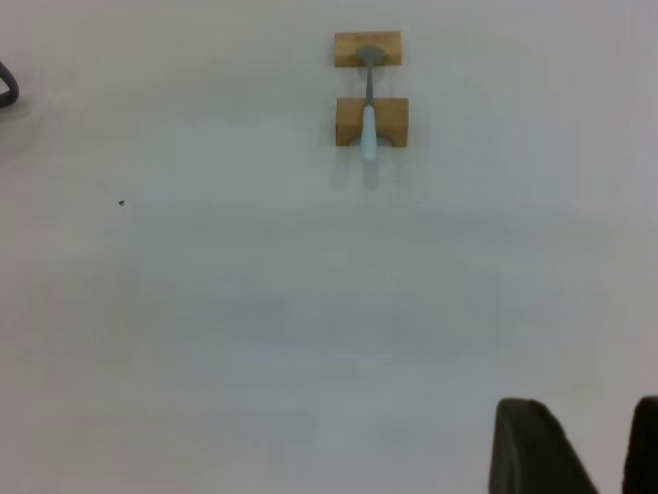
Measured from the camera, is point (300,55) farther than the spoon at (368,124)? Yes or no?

yes

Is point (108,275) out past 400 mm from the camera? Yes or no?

yes

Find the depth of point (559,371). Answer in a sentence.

It's roughly 493 mm from the lens.

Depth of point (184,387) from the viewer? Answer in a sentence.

Point (184,387) sits about 492 mm away.

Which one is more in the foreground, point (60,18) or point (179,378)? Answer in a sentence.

The closer one is point (179,378).

